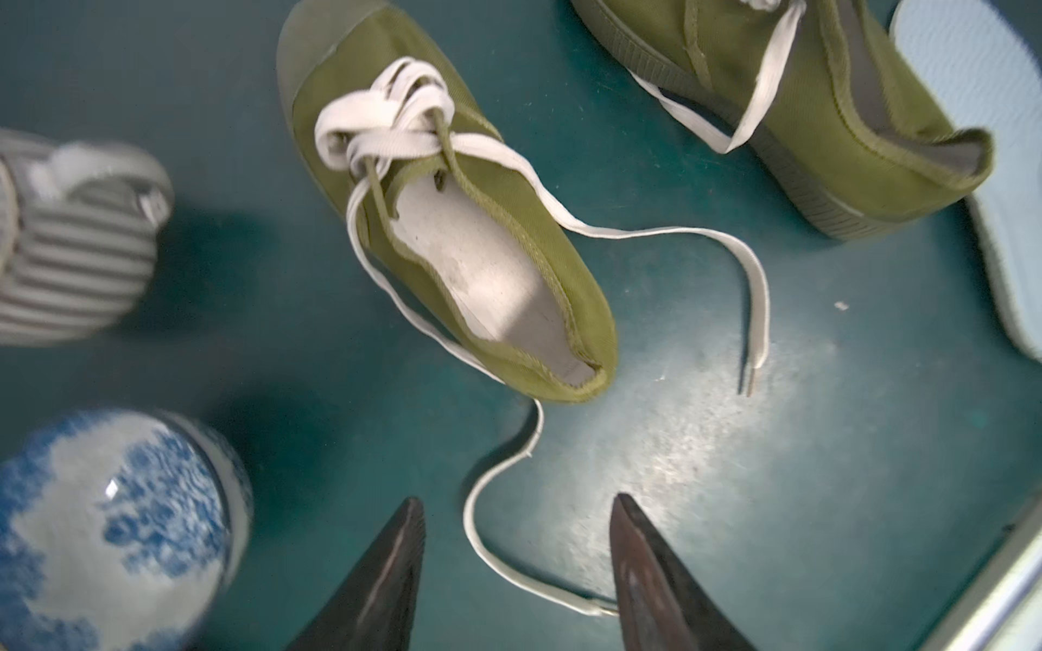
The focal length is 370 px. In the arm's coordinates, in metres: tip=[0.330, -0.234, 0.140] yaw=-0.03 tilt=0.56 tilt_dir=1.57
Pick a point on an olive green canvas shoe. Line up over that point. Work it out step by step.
Olive green canvas shoe: pixel (798, 69)
Going straight down, the gripper lands at: (519, 423)
Gap right in the picture ≈ 0.129 m
Gap up in the picture ≈ 0.163 m
Picture right, in the arm's axes = (cos(yaw), sin(yaw)) = (cos(-0.03), sin(-0.03)) = (1.000, -0.030)
Picture up, in the arm's axes = (-sin(yaw), cos(yaw)) = (0.030, 1.000)
Move = gap right · picture right + gap up · picture up = 0.129 · (1.000, -0.030) + 0.163 · (0.030, 1.000) = (0.134, 0.159) m
Target = tip + move = (0.330, -0.234) + (0.134, 0.159) = (0.464, -0.075) m
Length of the move = √(0.134² + 0.159²) = 0.208 m
Lined up before the move (within 0.02 m)? 0.208 ≥ 0.02, so no
